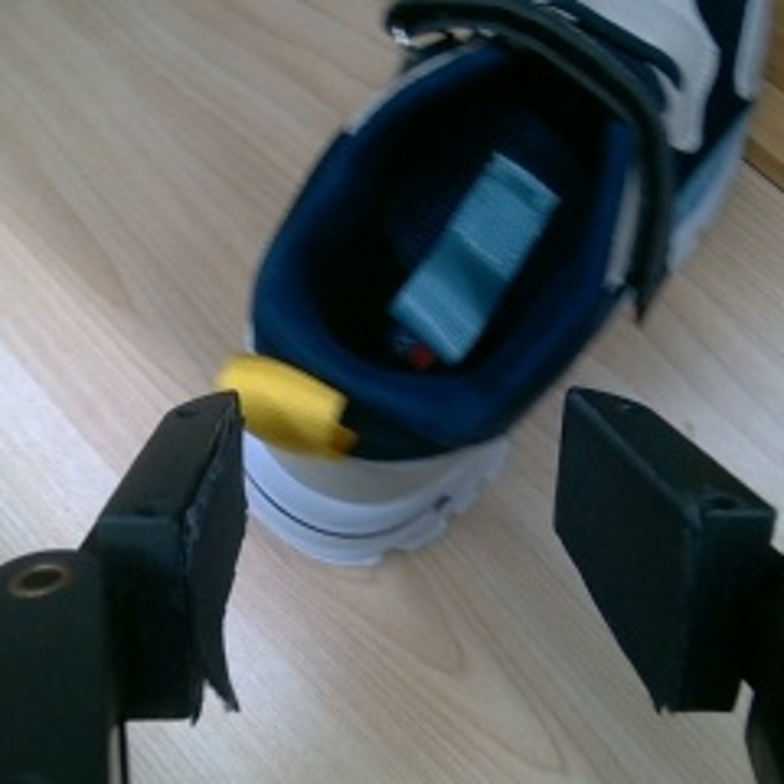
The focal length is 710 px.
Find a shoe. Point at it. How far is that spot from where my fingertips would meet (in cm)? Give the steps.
Where the fingertips would meet: at (401, 433), depth: about 11.2 cm
Shoe: at (511, 197), depth: about 17.6 cm
Forward = object depth - fingertip depth = 17.6 - 11.2 = 6.4 cm
Right of the fingertips: about 3.2 cm
Down from the fingertips: about -5.5 cm
Distance = sqrt(forward^2 + right^2 + down^2) = sqrt(6.4^2 + 3.2^2 + (-5.5)^2) = 9.0 cm
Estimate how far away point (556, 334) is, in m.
0.15
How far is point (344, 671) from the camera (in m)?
0.21
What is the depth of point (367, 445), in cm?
13.9
